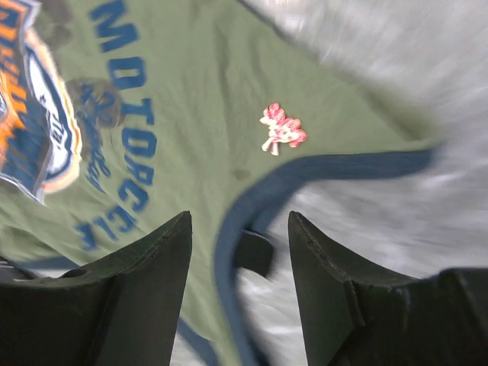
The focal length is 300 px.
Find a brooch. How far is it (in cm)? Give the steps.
Pixel: (280, 130)
Edge pixels: (268, 107), (285, 143)
Size in pixels = √((285 − 268)² + (143 − 107)²) = 40 px
True size ≈ 2.5 cm
Depth = focal length × true size ÷ size in pixels = 300 × 2.5 ÷ 40 = 18.8 cm
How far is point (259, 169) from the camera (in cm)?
20.6
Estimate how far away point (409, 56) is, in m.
0.154
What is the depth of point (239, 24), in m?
0.175
